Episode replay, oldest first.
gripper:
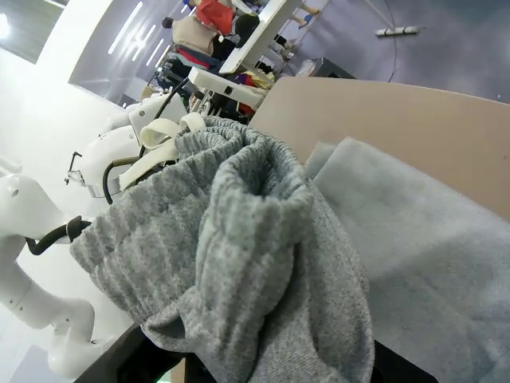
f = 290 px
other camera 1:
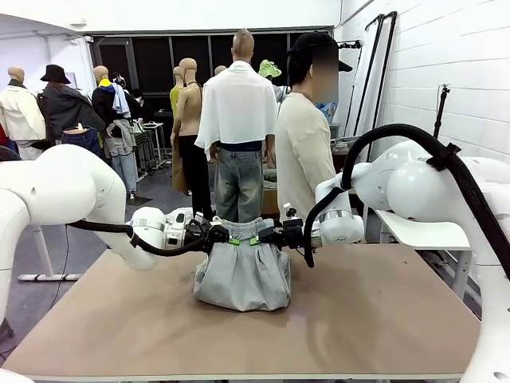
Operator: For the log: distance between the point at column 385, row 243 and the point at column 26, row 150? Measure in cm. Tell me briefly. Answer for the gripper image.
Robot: ~450 centimetres
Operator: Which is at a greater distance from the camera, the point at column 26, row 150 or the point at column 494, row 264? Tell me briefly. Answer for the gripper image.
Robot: The point at column 26, row 150, I'd say.
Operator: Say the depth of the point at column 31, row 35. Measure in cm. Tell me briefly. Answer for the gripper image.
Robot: Around 252 centimetres.
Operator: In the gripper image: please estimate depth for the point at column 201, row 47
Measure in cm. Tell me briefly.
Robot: 335 centimetres or so.
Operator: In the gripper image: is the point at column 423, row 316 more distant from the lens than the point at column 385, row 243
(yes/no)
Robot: no
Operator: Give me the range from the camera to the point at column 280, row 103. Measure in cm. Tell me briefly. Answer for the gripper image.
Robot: Estimated at 57 centimetres.
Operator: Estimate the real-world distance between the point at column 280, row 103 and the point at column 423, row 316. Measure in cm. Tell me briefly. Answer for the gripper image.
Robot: Best guess: 50 centimetres.
